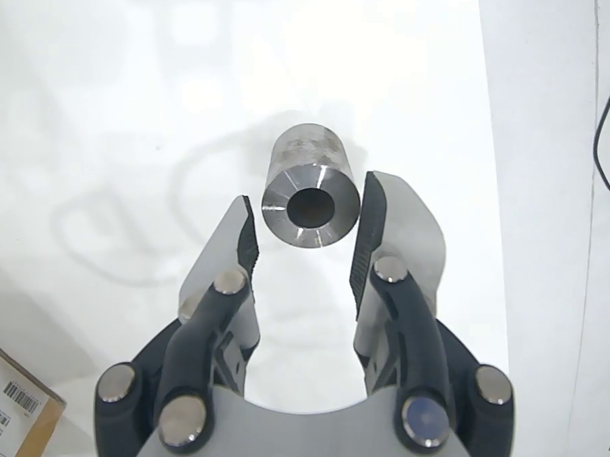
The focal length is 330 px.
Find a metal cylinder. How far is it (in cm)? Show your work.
Position in the image: (312, 202)
Edge pixels: (262, 201), (351, 172)
Span in the image = √((351 − 262)² + (201 − 172)²) = 94 px
Physical span ≈ 3.2 cm
Distance = focal length × physical span / span in the image = 330 × 3.2 / 94 = 11.2 cm
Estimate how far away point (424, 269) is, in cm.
9.1
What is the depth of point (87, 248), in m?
0.194
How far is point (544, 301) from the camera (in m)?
0.993
